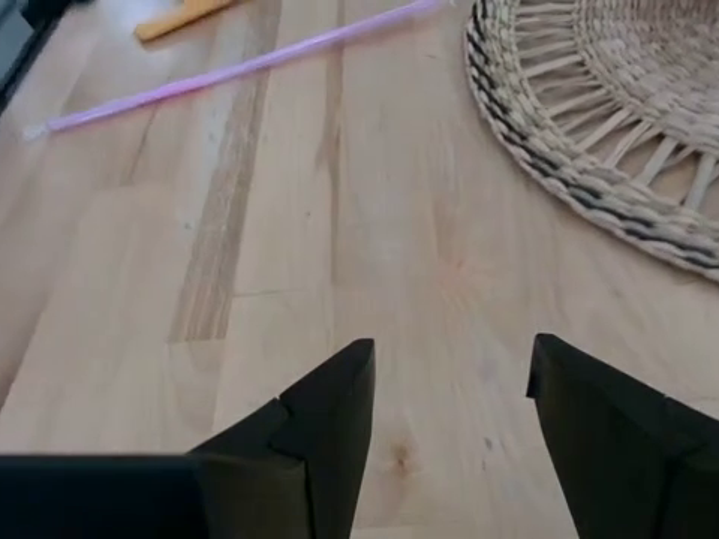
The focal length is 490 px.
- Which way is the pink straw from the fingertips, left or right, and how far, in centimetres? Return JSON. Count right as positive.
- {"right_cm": -20.6}
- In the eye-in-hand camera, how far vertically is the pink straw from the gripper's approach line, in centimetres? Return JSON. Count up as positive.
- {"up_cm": 4.4}
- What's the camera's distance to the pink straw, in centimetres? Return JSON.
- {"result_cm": 30.8}
